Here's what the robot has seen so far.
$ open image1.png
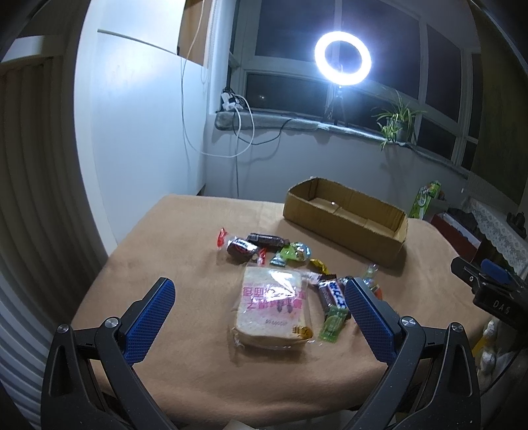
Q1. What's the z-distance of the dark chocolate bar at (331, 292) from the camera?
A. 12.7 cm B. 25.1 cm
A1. B

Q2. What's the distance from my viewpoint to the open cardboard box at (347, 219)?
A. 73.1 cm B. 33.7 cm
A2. B

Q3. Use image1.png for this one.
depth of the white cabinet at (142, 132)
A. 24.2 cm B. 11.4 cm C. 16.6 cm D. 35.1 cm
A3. D

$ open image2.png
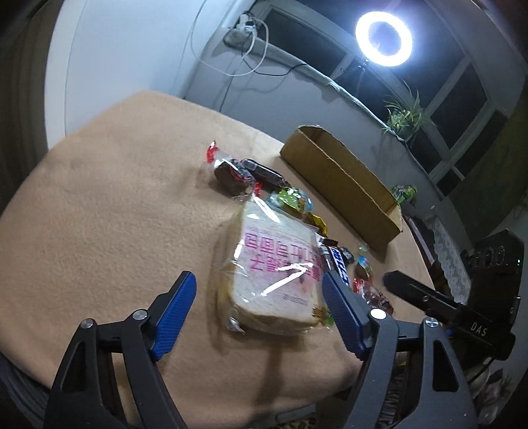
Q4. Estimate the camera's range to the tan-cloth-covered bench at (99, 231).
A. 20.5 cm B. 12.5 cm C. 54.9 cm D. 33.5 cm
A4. B

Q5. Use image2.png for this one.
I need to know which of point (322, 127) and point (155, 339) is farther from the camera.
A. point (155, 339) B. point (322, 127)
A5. B

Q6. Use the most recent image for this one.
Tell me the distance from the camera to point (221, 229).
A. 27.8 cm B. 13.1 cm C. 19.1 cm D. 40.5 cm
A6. C

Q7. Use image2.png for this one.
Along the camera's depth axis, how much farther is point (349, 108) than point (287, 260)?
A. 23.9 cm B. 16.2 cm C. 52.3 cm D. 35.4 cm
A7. C

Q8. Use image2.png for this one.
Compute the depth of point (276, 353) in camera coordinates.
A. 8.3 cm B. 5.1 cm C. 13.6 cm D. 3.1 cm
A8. C

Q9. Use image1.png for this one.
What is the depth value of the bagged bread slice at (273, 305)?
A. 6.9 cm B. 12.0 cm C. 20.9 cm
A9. C

